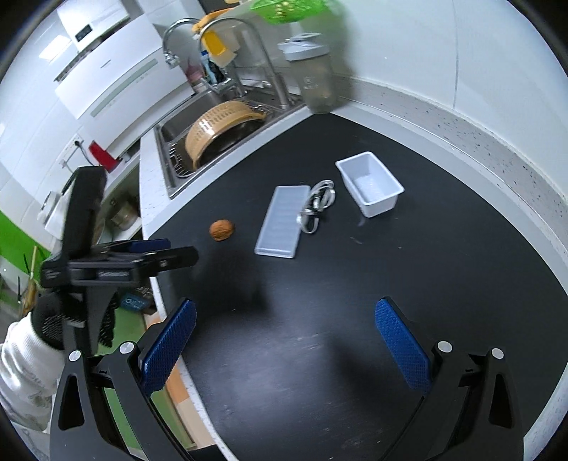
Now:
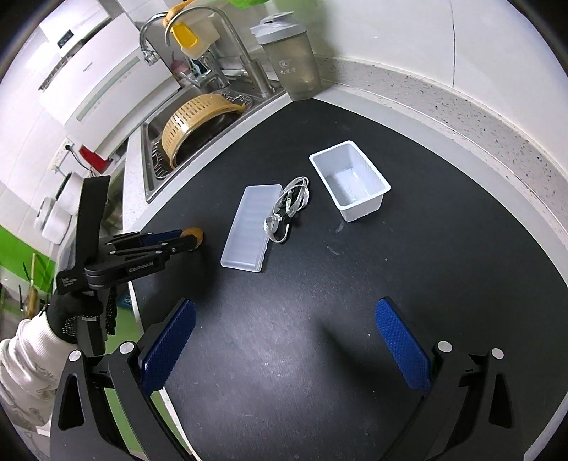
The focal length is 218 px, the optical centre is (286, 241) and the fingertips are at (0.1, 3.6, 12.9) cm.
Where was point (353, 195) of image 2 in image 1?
[373, 195]
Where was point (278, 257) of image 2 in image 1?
[308, 246]
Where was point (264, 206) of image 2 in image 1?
[294, 204]
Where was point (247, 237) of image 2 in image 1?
[280, 228]
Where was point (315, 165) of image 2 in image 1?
[341, 170]
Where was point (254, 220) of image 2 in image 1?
[286, 215]
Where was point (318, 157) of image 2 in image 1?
[343, 164]
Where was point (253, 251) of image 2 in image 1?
[287, 241]
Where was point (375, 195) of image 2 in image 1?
[391, 195]
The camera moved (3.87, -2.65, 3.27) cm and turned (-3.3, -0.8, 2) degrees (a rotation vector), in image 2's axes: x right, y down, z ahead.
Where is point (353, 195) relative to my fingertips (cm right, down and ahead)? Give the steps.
Match in image 1: (373, 195)
Lens distortion: too large to triangulate
Depth ≈ 22.3 cm
Right of the camera ≈ 7.2 cm
Down from the camera ≈ -5.0 cm
Offset = (right, down, depth) - fingertips = (7.2, -5.0, 22.3) - (0.1, 3.6, 12.9) = (7.1, -8.6, 9.4) cm
Between the fingers? no
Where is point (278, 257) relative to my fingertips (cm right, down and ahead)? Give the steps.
Match in image 1: (308, 246)
Lens distortion: small
With the camera's turn undone = (308, 246) rotated by (3.3, 0.8, -2) degrees = (311, 233)
Shift in x = 311 - 278 = 33 px
Pixels from centre = 311 - 286 = 25 px
Depth = (focal length * move right - pixels from centre * move ahead) / shift = (218 * 3.87 - 25 * 3.27) / 33 = (843.66 - 81.75) / 33 = 761.91 / 33 = 23.1 cm
Right of the camera = (x - centre x) * depth / focal length = (278 - 286) * 23.1 / 218 = -0.8 cm
Down from the camera = (y - centre y) * depth / focal length = (257 - 241) * 23.1 / 218 = 1.7 cm
Offset = (right, down, depth) - fingertips = (-0.8, 1.7, 23.1) - (0.1, 3.6, 12.9) = (-0.9, -1.9, 10.2) cm
Between the fingers? no
